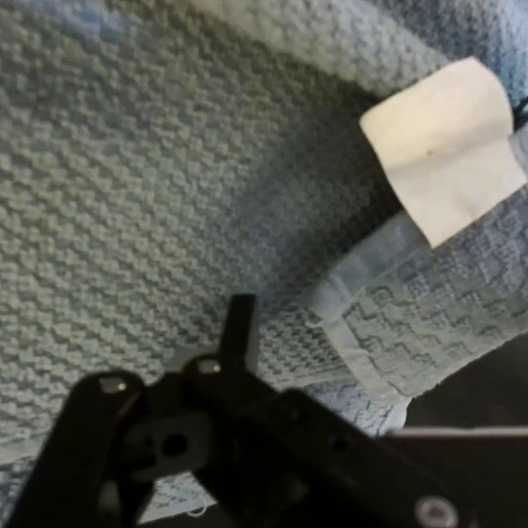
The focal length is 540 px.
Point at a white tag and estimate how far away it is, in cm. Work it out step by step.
Pixel: (438, 129)
Edge pixels: (390, 184), (511, 117)
Size in the image = sqrt((511 - 390)^2 + (184 - 117)^2) = 138 px
Physical size ≈ 4.1 cm
Depth = focal length * physical size / size in the image = 540 * 4.1 / 138 = 16.0 cm
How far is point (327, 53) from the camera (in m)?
0.128
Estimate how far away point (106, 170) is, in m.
0.121
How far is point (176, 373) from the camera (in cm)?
11.8
